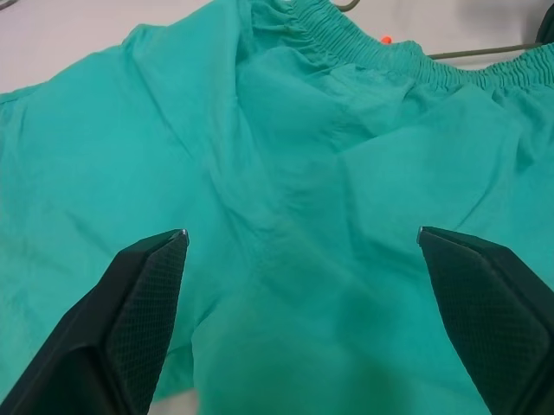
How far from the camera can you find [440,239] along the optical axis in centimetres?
9.3

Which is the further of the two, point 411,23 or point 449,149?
point 411,23

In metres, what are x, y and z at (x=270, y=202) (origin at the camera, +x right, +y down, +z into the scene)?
(-0.003, -0.003, 0.177)

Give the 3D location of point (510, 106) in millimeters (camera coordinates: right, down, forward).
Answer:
(140, -61, 203)

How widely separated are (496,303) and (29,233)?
21.6 cm

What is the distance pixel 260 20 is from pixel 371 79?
89 mm

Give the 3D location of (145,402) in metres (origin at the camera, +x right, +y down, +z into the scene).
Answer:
(-0.027, 0.041, 0.071)

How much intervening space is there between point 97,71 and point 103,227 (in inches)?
5.04

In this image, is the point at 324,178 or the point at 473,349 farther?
the point at 324,178

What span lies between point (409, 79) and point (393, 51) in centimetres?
2.7

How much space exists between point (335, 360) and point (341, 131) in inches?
4.77

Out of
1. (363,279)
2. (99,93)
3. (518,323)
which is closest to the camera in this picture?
(518,323)

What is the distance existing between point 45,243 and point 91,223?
0.026m

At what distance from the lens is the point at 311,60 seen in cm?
22.0

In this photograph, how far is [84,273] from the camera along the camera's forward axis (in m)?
0.171

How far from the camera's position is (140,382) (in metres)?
0.068

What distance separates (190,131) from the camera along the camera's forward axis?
20.6 cm

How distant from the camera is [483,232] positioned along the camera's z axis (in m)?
0.163

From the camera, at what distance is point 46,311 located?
0.163 m

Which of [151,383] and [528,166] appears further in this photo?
[528,166]

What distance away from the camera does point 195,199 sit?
187 millimetres

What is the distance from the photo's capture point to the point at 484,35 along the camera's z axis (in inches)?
10.90

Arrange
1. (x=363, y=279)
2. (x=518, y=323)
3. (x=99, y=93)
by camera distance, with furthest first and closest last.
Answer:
(x=99, y=93), (x=363, y=279), (x=518, y=323)
